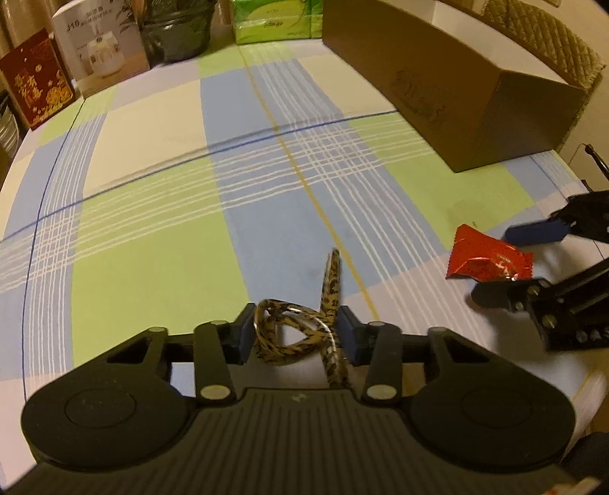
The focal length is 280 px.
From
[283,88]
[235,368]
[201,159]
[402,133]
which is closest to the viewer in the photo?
[235,368]

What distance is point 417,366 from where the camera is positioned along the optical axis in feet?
0.49

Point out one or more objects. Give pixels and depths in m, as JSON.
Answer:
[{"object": "packet", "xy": [487, 259], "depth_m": 0.161}, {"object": "white appliance box", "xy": [101, 50], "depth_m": 0.294}]

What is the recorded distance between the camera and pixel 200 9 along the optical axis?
12.24 inches

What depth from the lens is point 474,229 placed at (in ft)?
0.61

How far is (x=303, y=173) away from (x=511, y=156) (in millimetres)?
246

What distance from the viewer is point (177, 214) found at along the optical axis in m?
0.22

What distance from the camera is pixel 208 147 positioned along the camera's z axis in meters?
0.26

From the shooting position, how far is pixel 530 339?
153 millimetres

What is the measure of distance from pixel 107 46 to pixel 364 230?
1.574 feet

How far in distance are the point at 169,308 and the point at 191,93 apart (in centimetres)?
28.4

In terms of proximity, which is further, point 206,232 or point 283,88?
point 283,88

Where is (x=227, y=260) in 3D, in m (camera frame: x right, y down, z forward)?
(-0.050, 0.013, 0.195)

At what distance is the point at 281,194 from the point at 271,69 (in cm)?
24.0

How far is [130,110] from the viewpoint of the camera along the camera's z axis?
0.31 meters

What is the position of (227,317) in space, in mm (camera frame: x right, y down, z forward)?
(-45, 48, 173)

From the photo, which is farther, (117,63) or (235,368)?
(117,63)

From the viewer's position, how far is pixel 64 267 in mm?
190
